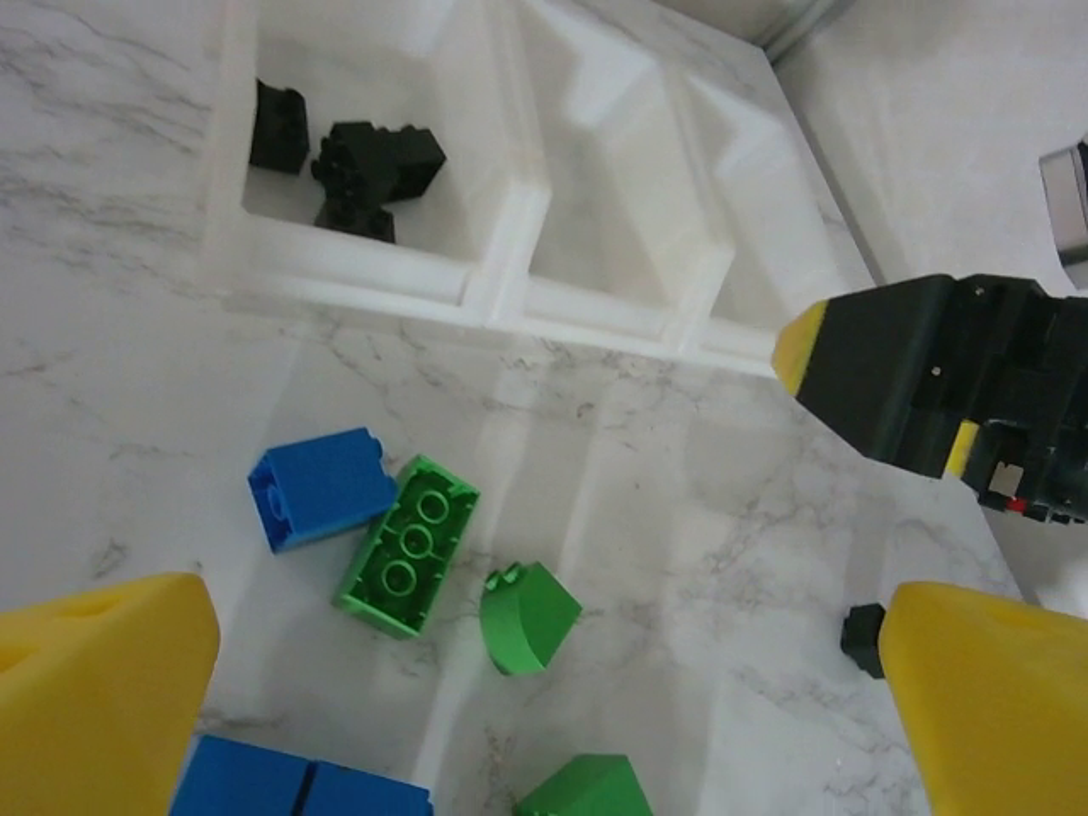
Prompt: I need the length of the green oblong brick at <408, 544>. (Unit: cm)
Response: 6.6

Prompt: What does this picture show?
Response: Yellow gripper fingers hover over a marble-patterned surface with scattered toy bricks and a white divided tray, while another black and yellow gripper reaches in from the right.

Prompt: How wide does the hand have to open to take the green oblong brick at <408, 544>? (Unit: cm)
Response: 3.5

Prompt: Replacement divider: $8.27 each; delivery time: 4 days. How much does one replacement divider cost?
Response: One replacement divider costs $8.27.

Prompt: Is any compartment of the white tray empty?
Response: Yes, at least one is.

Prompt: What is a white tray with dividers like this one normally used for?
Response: Sorting and storing small items.

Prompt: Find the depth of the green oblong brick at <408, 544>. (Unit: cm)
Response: 26.2

